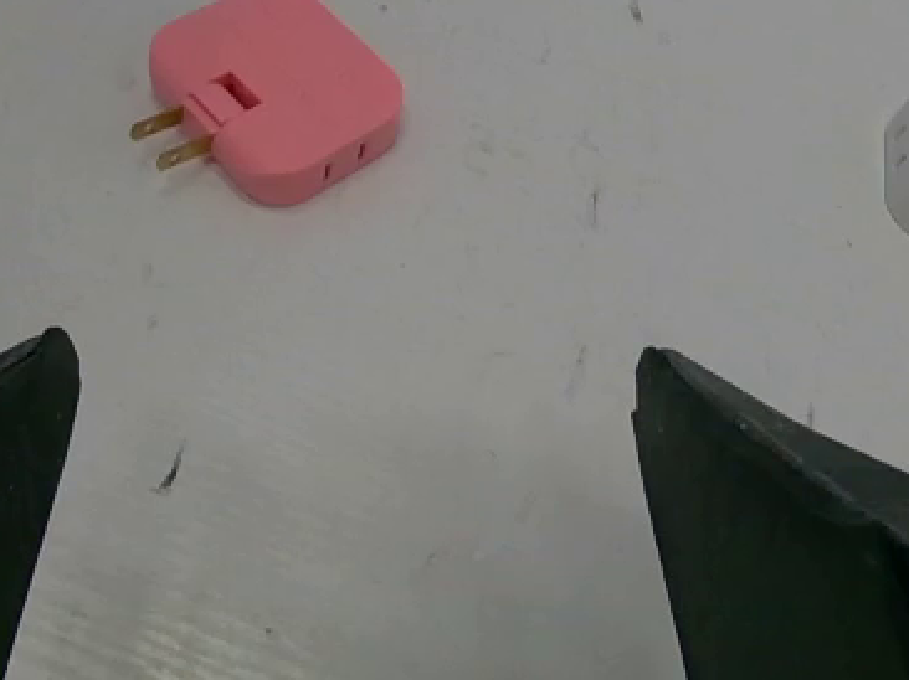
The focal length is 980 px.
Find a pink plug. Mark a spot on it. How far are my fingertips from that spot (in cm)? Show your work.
Where the fingertips would meet: at (352, 365), depth ≈ 14.9 cm
Pink plug: at (281, 95), depth ≈ 27.4 cm
Ahead = object depth - fingertip depth = 27.4 - 14.9 = 12.5 cm
Right of the fingertips ≈ -2.5 cm
Down from the fingertips ≈ -6.1 cm
Total distance = √(ahead² + right² + down²) = √(12.5² + (-2.5)² + (-6.1)²) = 14.1 cm
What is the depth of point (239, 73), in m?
0.276
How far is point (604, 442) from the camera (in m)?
0.246
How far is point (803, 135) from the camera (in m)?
0.320
